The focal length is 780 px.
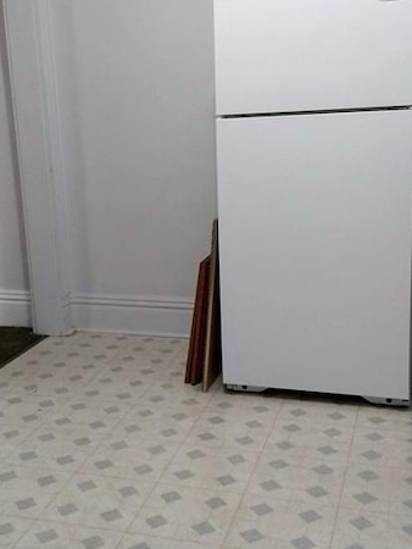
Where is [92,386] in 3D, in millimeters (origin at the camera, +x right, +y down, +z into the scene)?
(-515, 503, 3494)

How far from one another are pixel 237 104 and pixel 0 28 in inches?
64.2

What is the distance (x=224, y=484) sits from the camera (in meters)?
2.60

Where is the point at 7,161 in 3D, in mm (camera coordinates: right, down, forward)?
(-1070, -609, 4166)

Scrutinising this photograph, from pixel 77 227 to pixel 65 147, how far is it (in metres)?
0.43

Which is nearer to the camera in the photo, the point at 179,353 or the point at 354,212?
the point at 354,212

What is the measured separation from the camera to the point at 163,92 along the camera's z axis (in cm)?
386

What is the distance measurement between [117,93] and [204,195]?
0.67 m

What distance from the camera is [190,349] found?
349cm

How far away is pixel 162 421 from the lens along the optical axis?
3105mm

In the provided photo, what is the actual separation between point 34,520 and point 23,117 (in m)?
2.21

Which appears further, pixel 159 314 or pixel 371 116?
pixel 159 314

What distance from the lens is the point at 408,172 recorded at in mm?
2916

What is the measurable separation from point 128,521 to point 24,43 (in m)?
2.49

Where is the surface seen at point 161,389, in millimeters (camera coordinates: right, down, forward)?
(-197, 507, 3433)

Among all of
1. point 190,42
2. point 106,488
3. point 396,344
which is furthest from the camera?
point 190,42

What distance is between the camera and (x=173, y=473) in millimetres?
2683

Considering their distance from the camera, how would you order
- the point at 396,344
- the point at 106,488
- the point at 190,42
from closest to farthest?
1. the point at 106,488
2. the point at 396,344
3. the point at 190,42

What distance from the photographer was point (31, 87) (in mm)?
3883

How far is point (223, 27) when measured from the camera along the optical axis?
2982 millimetres

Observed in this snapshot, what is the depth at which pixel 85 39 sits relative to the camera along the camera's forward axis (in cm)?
390

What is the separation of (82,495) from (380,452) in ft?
3.50

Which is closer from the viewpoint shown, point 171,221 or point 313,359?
point 313,359
